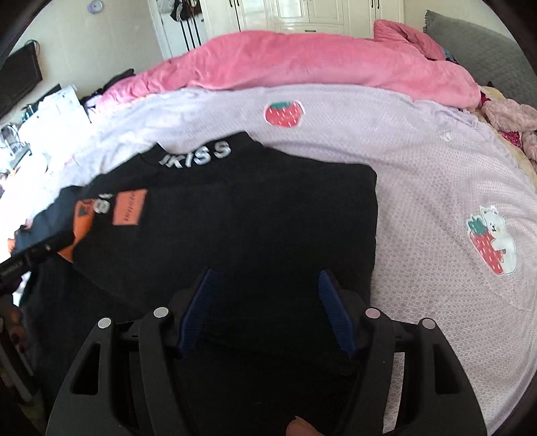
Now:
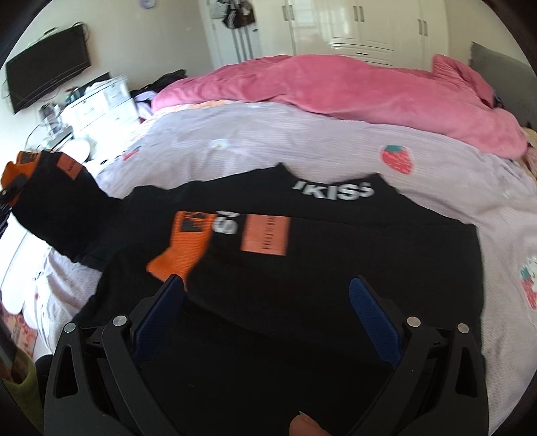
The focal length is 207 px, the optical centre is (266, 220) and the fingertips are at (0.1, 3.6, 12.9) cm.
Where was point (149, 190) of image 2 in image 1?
[69, 189]
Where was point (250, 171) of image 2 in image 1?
[135, 155]
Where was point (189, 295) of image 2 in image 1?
[74, 267]
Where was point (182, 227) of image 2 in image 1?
[79, 214]
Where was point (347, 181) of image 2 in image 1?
[203, 145]
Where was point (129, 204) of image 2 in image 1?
[55, 203]
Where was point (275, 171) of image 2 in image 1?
[152, 151]
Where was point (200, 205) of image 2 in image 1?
[94, 193]
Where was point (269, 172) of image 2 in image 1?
[148, 153]
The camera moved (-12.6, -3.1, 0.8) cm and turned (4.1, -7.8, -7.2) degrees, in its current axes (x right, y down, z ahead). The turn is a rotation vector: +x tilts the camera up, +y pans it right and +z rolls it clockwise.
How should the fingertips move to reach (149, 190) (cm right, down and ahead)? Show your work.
Same point in image 1: (69, 189)
Lens distortion: too large to triangulate
Estimated depth ≈ 27.4 cm
Right of the camera ≈ -17.7 cm
Down from the camera ≈ -4.6 cm
From the fingertips = (right, down, depth) - fingertips = (-17.7, -4.6, 27.4) - (0.1, 3.6, 12.9) = (-17.8, -8.2, 14.5) cm
Between the fingers? no
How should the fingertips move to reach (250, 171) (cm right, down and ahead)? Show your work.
Same point in image 1: (135, 155)
Lens distortion: too large to triangulate
Estimated depth ≈ 26.7 cm
Right of the camera ≈ -2.1 cm
Down from the camera ≈ -6.5 cm
From the fingertips = (right, down, depth) - fingertips = (-2.1, -6.5, 26.7) - (0.1, 3.6, 12.9) = (-2.2, -10.1, 13.8) cm
Between the fingers? no
